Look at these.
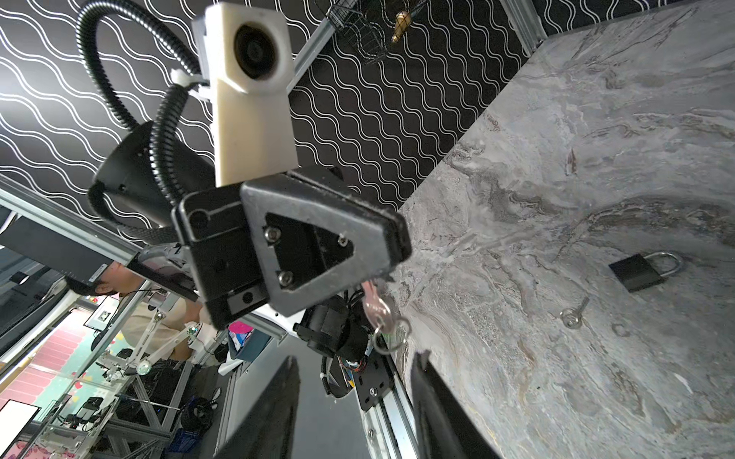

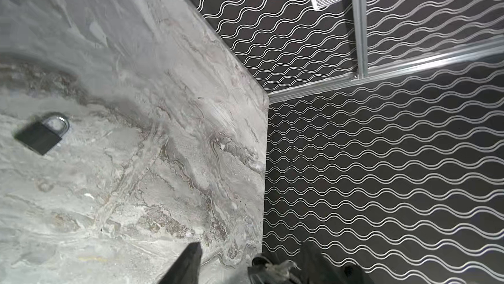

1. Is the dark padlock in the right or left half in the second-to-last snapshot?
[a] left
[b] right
b
